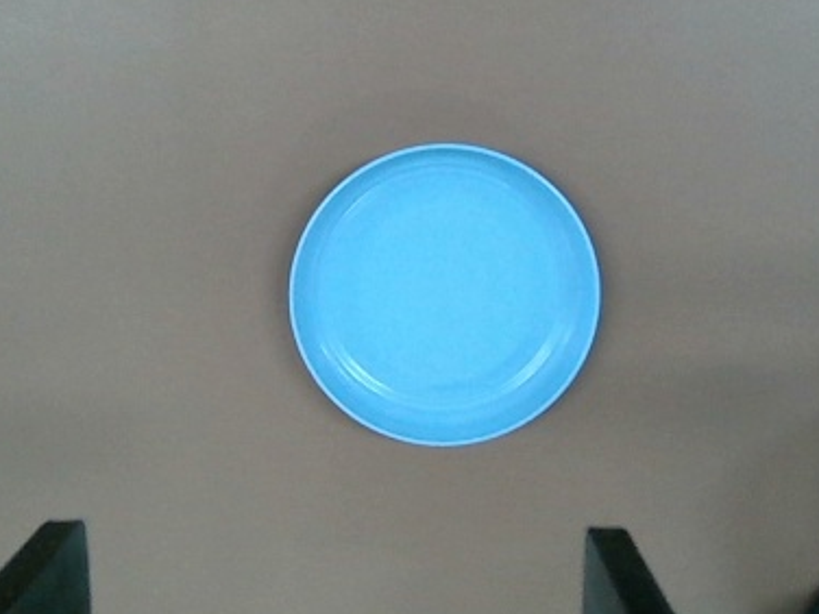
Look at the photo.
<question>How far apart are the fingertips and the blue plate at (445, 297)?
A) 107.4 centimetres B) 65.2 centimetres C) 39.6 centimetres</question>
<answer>C</answer>
